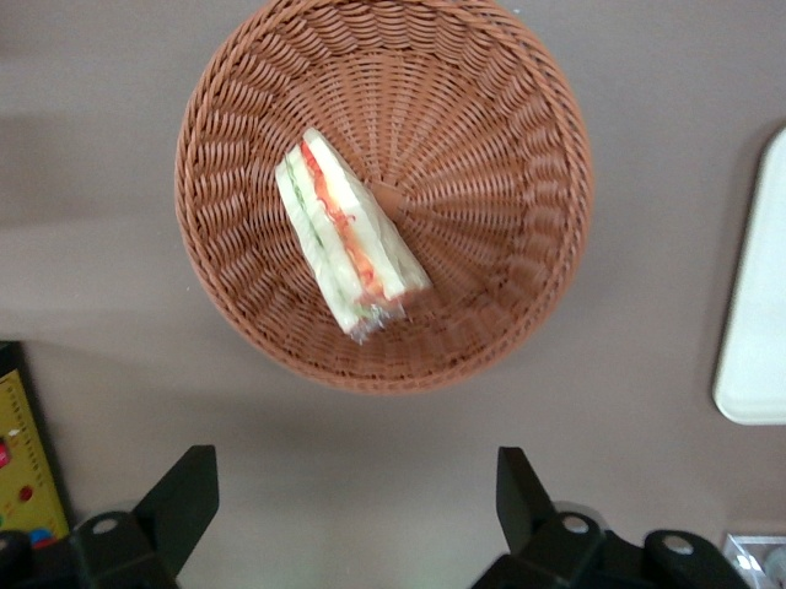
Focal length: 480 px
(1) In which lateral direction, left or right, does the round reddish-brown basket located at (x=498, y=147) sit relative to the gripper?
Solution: right
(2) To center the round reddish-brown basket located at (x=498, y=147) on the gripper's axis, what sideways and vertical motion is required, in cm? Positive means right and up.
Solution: 8.9, 13.3
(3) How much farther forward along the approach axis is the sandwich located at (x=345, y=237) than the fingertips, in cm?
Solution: 14.7
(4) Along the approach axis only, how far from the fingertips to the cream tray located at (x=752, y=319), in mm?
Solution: 244
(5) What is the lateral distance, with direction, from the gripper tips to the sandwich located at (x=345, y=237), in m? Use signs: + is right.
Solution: -0.019
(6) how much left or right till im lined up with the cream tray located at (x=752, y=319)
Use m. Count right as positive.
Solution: 0.319
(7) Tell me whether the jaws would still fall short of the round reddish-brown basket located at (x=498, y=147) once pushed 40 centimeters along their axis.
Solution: no
